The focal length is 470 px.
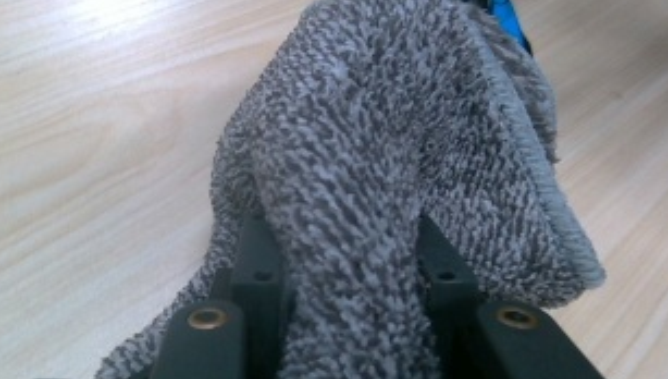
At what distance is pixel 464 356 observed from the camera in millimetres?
70

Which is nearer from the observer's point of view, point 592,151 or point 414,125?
point 414,125

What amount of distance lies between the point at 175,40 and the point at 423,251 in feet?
0.510

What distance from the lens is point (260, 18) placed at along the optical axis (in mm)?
210

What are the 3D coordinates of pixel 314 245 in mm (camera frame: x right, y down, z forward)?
(-3, 8, 72)

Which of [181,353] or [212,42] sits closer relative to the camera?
[181,353]

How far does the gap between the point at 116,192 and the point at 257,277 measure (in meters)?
0.100

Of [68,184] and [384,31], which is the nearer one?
[384,31]

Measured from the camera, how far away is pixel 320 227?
2.87 inches

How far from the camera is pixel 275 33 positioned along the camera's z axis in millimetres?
207

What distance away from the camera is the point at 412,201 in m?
0.086

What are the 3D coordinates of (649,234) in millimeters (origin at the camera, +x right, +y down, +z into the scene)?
(122, 18, 194)

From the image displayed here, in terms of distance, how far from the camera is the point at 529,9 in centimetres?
25.9

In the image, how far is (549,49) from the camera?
0.244 meters

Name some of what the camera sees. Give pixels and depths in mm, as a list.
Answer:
- towel [390,125]: 88 mm

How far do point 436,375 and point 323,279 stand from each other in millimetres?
22

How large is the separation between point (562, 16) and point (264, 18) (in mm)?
158

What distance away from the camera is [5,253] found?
131mm
